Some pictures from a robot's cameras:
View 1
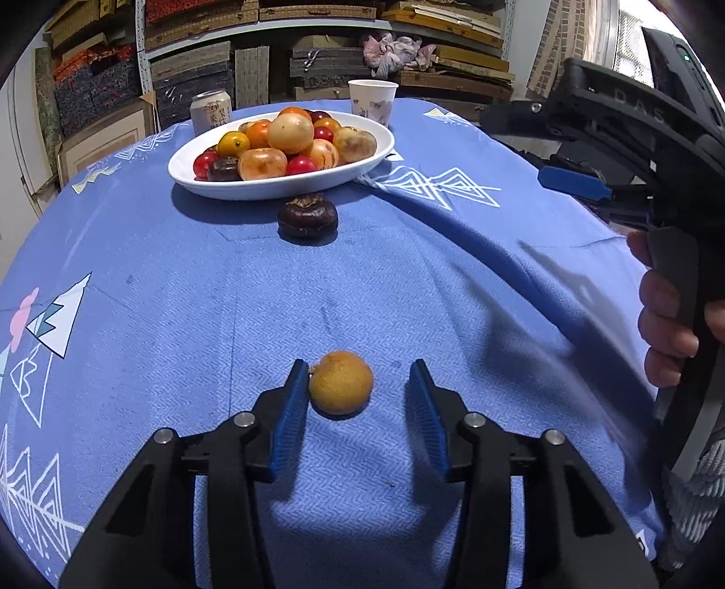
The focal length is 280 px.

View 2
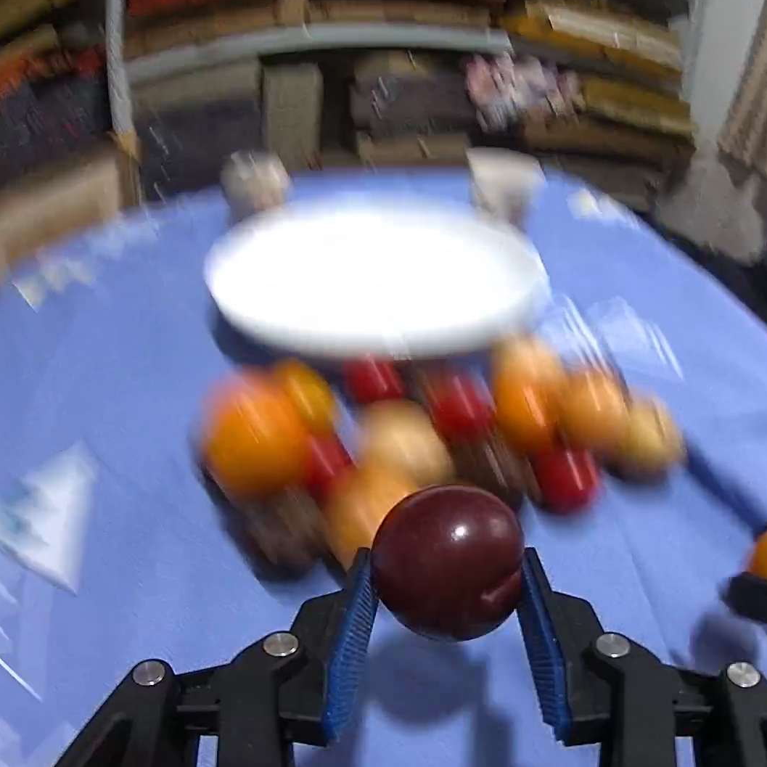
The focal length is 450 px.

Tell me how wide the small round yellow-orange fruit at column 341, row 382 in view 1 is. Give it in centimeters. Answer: 2.8 centimetres
